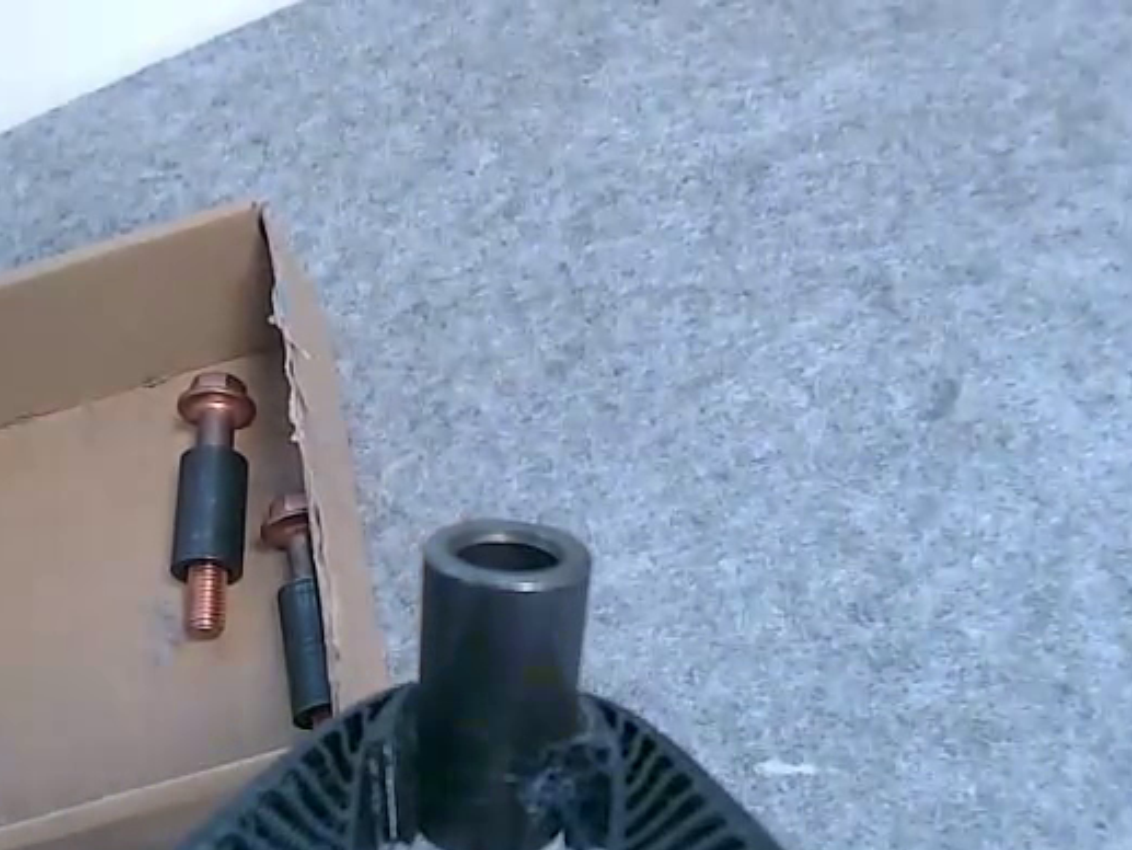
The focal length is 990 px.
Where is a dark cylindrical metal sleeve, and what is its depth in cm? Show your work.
Pixel: (209, 515)
Opposite edges: (176, 512), (244, 515)
Apparent size = sqrt((244 - 176)^2 + (515 - 512)^2) = 68 px
Physical size ≈ 1.7 cm
Distance from the camera = focal length * physical size / apparent size = 990 * 1.7 / 68 = 24.8 cm
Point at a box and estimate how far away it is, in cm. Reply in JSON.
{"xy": [5, 437], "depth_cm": 30.1}
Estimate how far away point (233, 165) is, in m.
0.342
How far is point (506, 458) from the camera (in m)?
0.270
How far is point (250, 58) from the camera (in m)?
0.368
